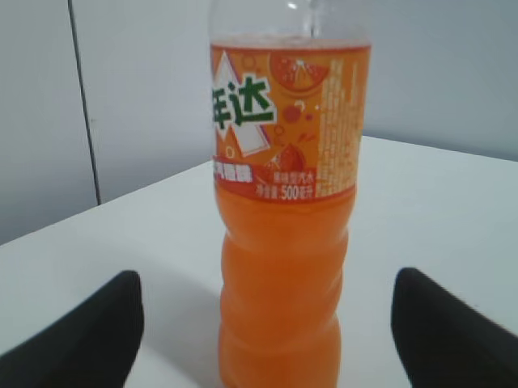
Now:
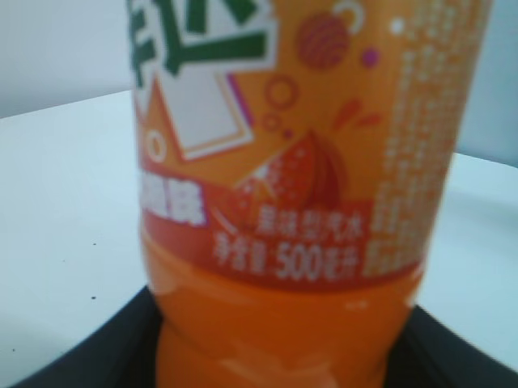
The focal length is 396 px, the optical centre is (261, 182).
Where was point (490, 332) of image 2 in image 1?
out of view
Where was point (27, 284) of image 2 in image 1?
out of view
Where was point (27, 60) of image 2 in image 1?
[186, 155]
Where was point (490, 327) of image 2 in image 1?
out of view
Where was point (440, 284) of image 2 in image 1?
out of view
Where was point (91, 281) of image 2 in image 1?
out of view
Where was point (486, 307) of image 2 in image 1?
out of view
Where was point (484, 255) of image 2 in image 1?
out of view
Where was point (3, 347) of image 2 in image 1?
out of view
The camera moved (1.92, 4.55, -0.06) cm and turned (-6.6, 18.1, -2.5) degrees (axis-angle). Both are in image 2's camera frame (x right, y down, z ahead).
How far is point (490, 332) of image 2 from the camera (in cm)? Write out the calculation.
In image 1: out of view, so can't triangulate
Depth by eye ≈ 26.5 cm
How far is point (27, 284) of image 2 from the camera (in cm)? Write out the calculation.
In image 1: out of view, so can't triangulate
Depth by eye ≈ 24.7 cm
